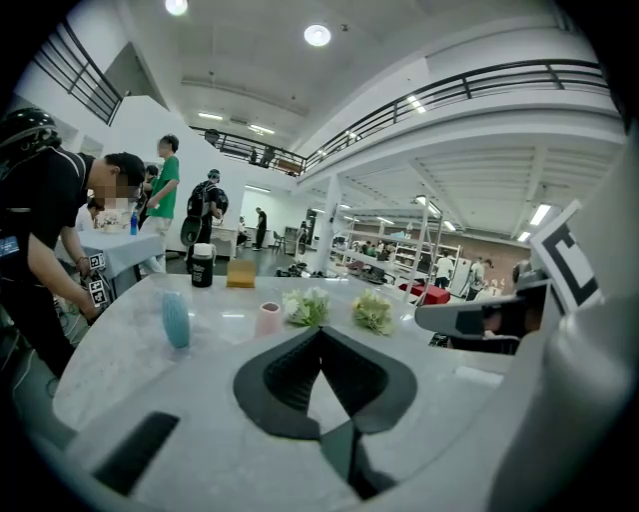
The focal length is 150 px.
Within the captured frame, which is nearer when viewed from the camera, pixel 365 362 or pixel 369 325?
pixel 365 362

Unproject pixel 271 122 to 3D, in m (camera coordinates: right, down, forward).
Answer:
(-1.699, -4.441, 4.100)

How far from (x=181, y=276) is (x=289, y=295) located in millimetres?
493

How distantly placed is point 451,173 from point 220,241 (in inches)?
187.93

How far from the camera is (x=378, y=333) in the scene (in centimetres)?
43.8

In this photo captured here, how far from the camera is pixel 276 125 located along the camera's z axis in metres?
4.211

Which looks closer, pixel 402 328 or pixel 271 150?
pixel 402 328

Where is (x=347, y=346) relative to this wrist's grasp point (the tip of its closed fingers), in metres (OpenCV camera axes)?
(0.007, -0.001, -0.035)

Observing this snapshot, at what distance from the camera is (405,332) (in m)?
0.456

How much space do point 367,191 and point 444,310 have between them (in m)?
4.587

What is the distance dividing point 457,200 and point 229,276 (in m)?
4.884

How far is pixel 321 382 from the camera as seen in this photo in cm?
23.9

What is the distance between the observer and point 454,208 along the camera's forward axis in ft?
11.753

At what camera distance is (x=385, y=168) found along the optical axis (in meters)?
2.688

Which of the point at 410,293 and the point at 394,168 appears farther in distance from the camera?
the point at 394,168

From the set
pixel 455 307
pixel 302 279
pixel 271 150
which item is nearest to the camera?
pixel 455 307

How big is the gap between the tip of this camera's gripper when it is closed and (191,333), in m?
0.368

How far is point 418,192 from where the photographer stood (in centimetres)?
332.1

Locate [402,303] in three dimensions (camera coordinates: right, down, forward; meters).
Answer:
(0.445, 0.279, 0.738)

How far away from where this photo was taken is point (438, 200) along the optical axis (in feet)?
10.563

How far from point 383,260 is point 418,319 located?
2.627m

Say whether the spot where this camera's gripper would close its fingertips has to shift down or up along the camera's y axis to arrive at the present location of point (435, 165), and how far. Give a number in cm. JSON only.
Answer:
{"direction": "up", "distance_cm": 163.2}

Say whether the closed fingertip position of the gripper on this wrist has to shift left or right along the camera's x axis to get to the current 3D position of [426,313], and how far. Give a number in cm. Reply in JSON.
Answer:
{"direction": "right", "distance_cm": 9.6}

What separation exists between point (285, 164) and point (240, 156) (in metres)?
1.535

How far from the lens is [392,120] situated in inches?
83.34

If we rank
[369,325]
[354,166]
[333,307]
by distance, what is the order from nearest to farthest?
[369,325] < [333,307] < [354,166]

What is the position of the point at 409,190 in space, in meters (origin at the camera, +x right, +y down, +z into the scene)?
(2.281, -1.578, 3.390)
